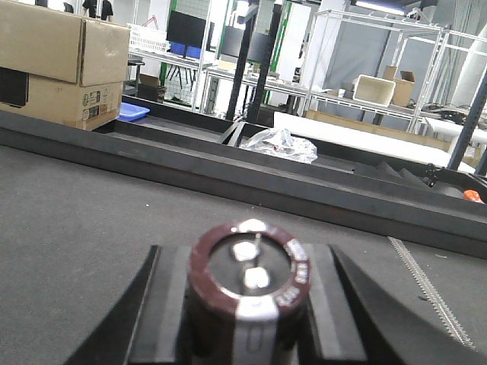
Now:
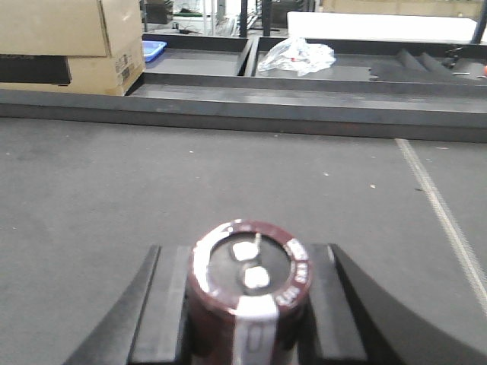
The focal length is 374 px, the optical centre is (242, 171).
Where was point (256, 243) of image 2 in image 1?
moved
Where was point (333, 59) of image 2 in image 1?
[315, 156]
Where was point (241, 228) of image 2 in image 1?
moved
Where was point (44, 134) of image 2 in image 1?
out of view
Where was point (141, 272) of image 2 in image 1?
on the gripper
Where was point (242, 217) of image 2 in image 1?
hidden
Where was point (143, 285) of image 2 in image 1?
on the gripper
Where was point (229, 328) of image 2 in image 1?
moved
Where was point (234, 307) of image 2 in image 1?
moved
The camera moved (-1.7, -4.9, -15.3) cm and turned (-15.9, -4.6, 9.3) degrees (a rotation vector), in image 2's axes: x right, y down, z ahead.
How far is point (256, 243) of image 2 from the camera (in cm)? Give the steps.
Match in image 1: it moved, so can't triangulate
Estimated depth ≈ 10.1 cm
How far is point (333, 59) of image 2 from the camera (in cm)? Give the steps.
Match in image 1: (315, 156)
Lens distortion: small
Without the rotation = (315, 156) rotated by (15.9, 4.6, -9.3) degrees = (339, 32)
Parallax in y = 32 − 59 = -27 px
Pixels from centre = 32 − 171 = -139 px
Depth = (focal length × move down − pixels from centre × move ahead) / parallax = (374 × (-4.9) − (-139) × (-15.3)) / (-27) = (-1832.6 − 2126.7) / (-27) = -3959.3 / (-27) = 146.6 cm
